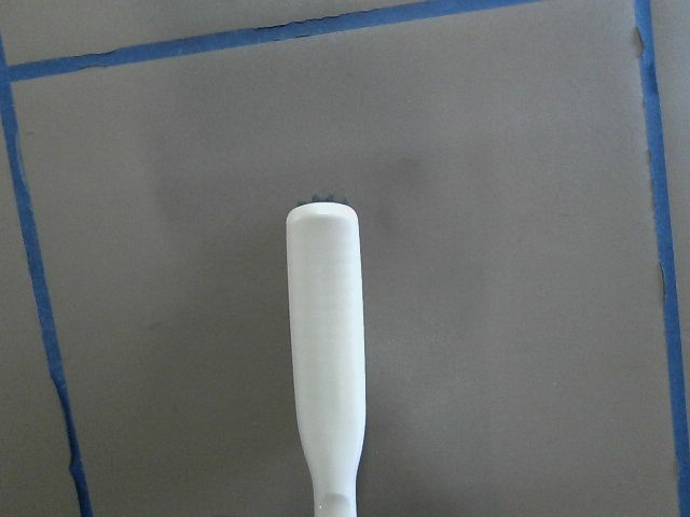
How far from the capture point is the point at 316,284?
265mm

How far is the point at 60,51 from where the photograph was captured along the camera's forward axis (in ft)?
1.026

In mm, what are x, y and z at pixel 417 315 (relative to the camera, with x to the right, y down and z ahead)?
(47, 38, 328)

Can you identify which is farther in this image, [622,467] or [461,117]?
[622,467]

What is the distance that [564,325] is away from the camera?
0.329m

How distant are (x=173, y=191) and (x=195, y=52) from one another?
0.290 feet

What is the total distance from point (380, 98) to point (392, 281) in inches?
4.63

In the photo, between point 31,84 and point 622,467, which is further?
point 622,467

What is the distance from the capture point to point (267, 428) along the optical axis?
334mm

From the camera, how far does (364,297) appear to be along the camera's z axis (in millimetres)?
327

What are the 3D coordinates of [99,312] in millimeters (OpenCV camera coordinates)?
(-162, 37, 328)

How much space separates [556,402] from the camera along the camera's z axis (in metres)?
0.334

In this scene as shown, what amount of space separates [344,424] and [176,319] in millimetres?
134

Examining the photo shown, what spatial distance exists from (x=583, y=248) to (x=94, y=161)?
0.321 meters

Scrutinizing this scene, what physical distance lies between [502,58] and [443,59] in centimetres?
3.7

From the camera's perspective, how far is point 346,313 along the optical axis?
269 mm

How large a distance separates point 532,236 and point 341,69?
163 millimetres

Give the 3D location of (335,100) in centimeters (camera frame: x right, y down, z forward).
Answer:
(-0.7, -9.9, 31.6)

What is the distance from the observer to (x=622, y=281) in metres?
0.327

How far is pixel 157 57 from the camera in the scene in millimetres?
313
